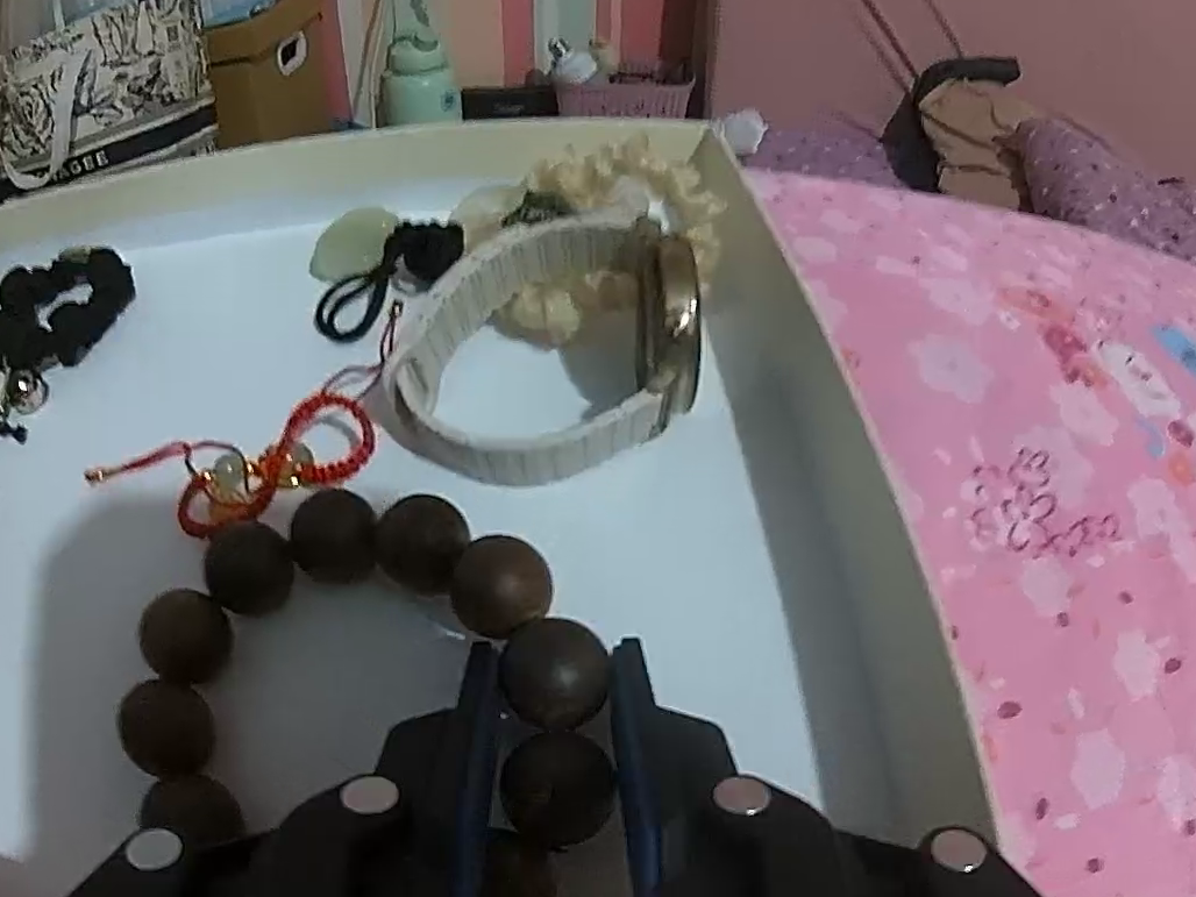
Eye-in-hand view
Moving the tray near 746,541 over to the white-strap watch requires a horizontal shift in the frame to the left.
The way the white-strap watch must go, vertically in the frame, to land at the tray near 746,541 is down.
